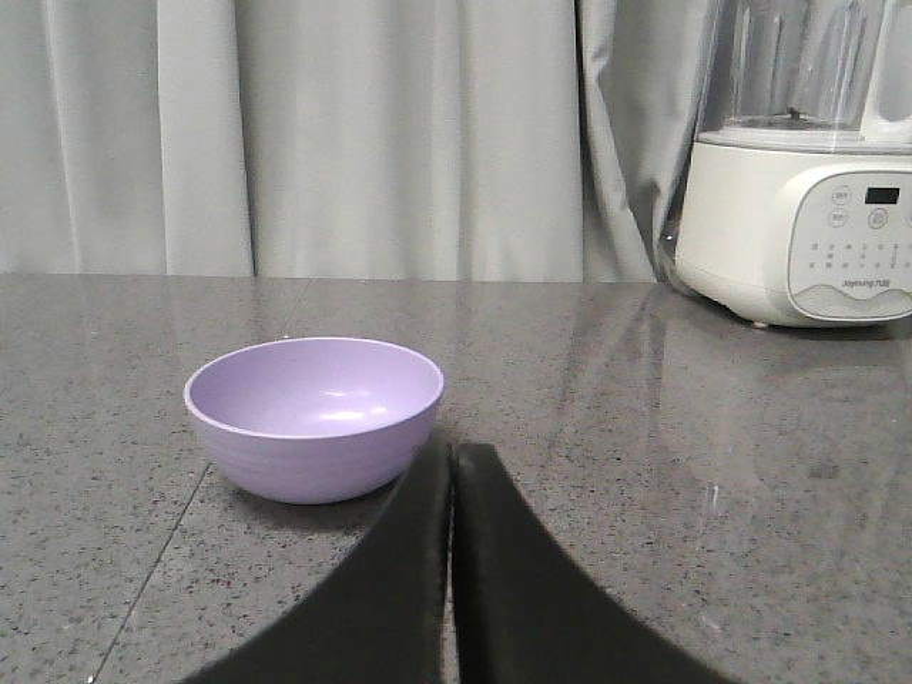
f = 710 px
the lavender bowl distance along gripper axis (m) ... 0.277
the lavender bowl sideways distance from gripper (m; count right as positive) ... -0.084
